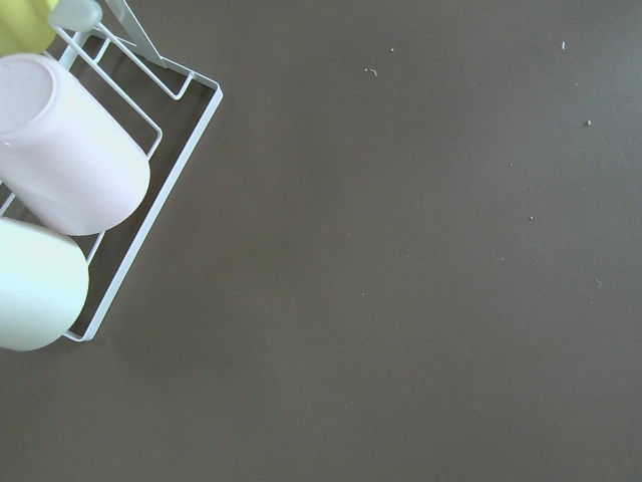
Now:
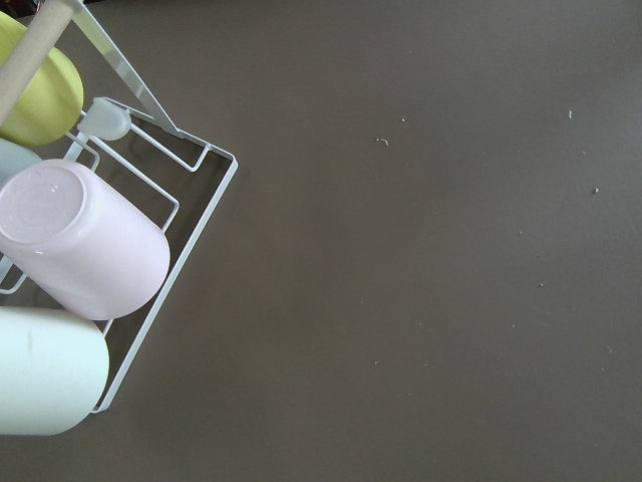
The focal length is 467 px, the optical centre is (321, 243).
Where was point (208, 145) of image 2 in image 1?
[191, 73]
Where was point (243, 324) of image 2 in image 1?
[227, 255]
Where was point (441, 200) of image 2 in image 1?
[431, 131]
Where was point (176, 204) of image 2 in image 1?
[159, 132]
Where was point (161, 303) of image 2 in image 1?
[144, 235]
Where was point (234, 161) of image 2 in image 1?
[218, 90]
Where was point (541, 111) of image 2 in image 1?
[534, 43]
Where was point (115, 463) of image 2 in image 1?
[98, 391]
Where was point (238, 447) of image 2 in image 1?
[222, 375]
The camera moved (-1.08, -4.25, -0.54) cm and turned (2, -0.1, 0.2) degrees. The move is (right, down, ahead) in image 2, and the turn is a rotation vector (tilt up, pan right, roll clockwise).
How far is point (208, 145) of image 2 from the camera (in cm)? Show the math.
Same point in image 1: (191, 73)
Lens distortion: small
With the camera's turn undone = (191, 73) rotated by (-2, 0.1, -0.2) degrees = (193, 92)
Shift in y = 92 - 145 = -53 px
Pixels from centre = 92 - 243 = -151 px
Depth = (focal length * move down - pixels from centre * move ahead) / shift = (467 * (-4.25) - (-151) * (-0.54)) / (-53) = (-1984.75 - 81.54) / (-53) = -2066.29 / (-53) = 39.0 cm
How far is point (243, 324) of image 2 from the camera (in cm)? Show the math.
Same point in image 1: (227, 255)
Lens distortion: small
With the camera's turn undone = (227, 255) rotated by (-2, 0.1, -0.2) degrees = (228, 272)
Shift in y = 272 - 324 = -52 px
Pixels from centre = 272 - 243 = 29 px
Depth = (focal length * move down - pixels from centre * move ahead) / shift = (467 * (-4.25) - 29 * (-0.54)) / (-52) = (-1984.75 - (-15.66)) / (-52) = -1969.09 / (-52) = 37.9 cm
